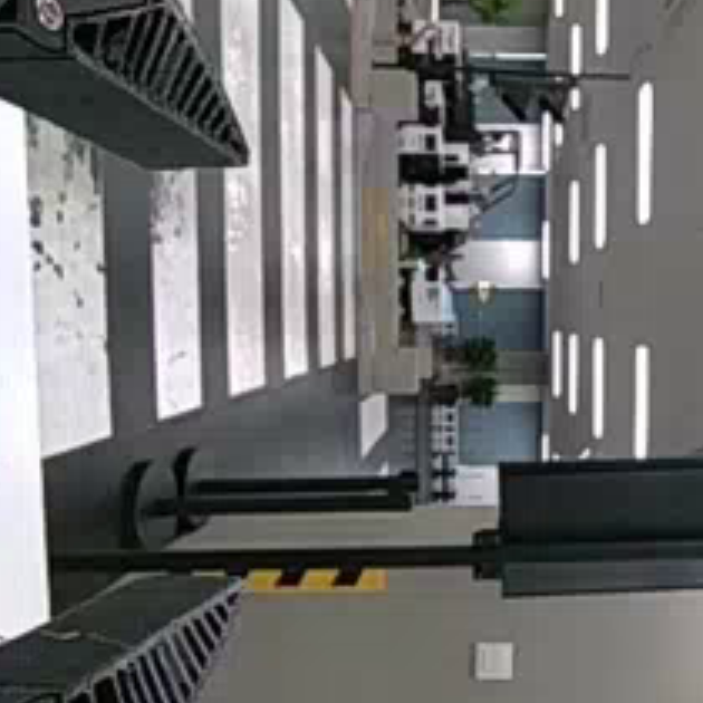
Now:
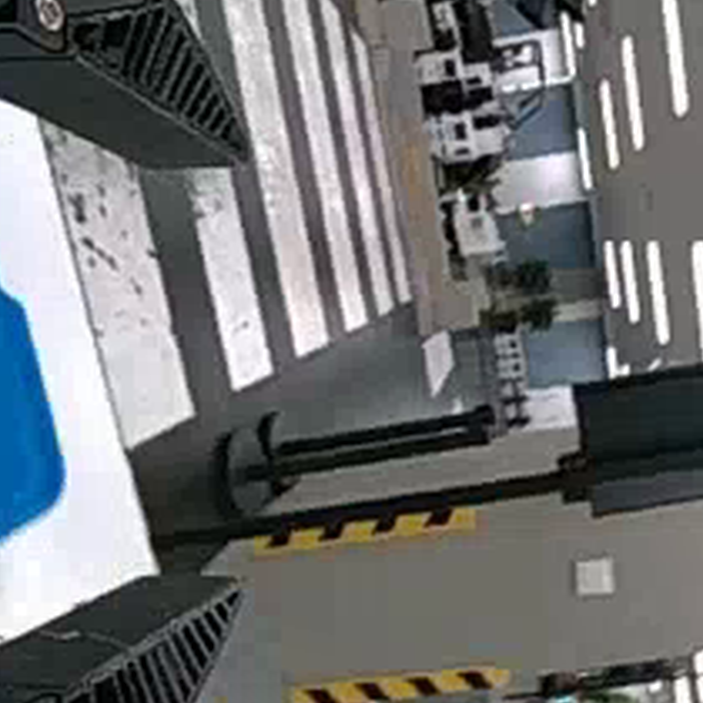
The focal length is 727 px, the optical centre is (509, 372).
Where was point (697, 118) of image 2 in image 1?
[657, 229]
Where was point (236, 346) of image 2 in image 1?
[168, 374]
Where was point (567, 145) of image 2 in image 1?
[532, 233]
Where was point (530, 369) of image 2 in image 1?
[463, 445]
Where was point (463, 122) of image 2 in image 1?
[435, 195]
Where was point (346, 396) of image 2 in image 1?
[273, 443]
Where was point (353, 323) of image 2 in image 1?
[292, 370]
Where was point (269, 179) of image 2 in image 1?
[235, 215]
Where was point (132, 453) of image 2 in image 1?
[45, 464]
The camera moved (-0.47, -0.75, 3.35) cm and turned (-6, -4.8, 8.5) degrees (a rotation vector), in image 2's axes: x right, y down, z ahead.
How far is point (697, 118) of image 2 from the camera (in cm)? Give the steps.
In image 1: (657, 229)
Lens distortion: small
Without the rotation = (657, 229) rotated by (6, 4.8, -8.5) degrees = (697, 118)
Parallax in x = 697 - 697 = 0 px, too small to triangulate
Estimated depth: about 614.5 cm
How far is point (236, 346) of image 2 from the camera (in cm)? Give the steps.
In image 1: (168, 374)
Lens distortion: small
Without the rotation = (168, 374) rotated by (6, 4.8, -8.5) degrees = (237, 344)
Parallax in y = 344 - 346 = -2 px, too small to triangulate
Estimated depth: about 266.4 cm
